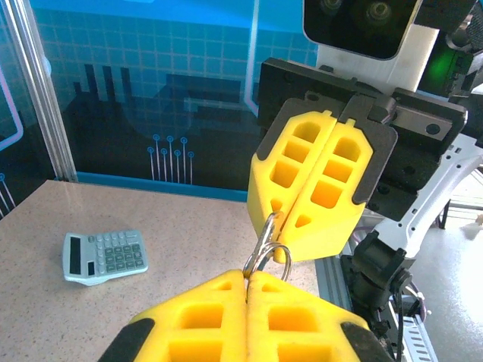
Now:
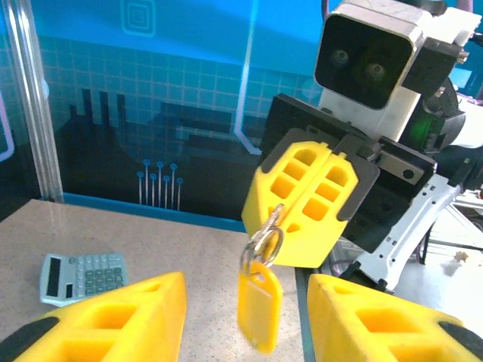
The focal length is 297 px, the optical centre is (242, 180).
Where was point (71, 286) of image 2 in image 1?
[92, 264]
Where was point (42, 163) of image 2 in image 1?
[52, 144]
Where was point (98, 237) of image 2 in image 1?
[114, 215]
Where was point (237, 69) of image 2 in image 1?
[244, 33]
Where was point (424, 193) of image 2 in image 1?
[448, 157]
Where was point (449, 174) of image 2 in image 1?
[477, 134]
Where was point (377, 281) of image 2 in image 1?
[395, 250]
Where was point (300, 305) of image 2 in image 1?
[318, 275]
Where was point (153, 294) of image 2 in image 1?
on the gripper
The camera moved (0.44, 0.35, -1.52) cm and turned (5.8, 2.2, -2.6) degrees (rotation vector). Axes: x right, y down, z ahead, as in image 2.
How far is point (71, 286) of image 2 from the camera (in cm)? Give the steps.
Same point in image 1: (92, 264)
Lens distortion: small
Corrected for the turn = (92, 264) rotated by (-5.8, -2.2, 2.6) degrees = (67, 292)
Shift in y = 292 - 286 = 6 px, too small to triangulate
Depth ≈ 53.0 cm
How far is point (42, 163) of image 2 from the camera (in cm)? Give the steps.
Same point in image 1: (52, 144)
Lens distortion: small
Corrected for the turn = (52, 144) rotated by (-5.8, -2.2, 2.6) degrees = (38, 165)
Shift in x = 38 - 42 = -4 px, too small to triangulate
Depth ≈ 77.3 cm
